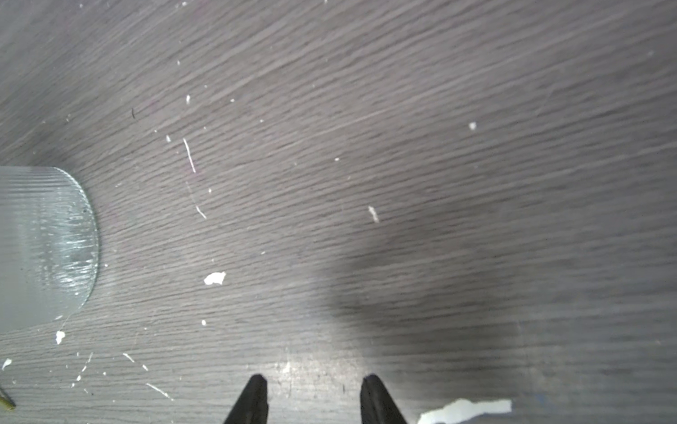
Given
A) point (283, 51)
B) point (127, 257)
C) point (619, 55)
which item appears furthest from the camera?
point (127, 257)

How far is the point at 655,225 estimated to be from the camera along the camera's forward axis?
89mm

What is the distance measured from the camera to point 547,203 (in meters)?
0.097

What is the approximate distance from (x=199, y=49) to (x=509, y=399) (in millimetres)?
179

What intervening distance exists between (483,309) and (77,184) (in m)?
0.217

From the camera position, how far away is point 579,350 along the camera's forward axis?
9.6cm

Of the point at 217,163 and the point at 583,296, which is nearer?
the point at 583,296

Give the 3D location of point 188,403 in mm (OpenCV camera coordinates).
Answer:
(-77, 92, 148)

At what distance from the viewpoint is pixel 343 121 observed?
0.116 metres

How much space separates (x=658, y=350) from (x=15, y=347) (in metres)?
0.346

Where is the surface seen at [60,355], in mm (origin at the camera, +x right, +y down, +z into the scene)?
(-181, 88, 184)

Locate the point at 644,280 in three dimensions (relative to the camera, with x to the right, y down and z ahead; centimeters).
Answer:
(8.5, 1.8, 9.0)

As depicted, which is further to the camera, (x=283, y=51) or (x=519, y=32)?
(x=283, y=51)

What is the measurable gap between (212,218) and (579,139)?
139 mm

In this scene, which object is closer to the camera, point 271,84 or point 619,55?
point 619,55

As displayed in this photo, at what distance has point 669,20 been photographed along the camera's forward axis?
0.087m

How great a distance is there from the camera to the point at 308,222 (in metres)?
0.123

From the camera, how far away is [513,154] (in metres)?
0.099

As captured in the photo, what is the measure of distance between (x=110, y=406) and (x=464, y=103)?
0.236 metres

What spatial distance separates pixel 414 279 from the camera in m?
0.110

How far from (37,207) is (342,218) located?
0.524 feet

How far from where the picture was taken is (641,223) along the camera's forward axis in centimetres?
9.0

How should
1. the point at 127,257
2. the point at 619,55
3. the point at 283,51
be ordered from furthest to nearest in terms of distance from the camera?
the point at 127,257 → the point at 283,51 → the point at 619,55
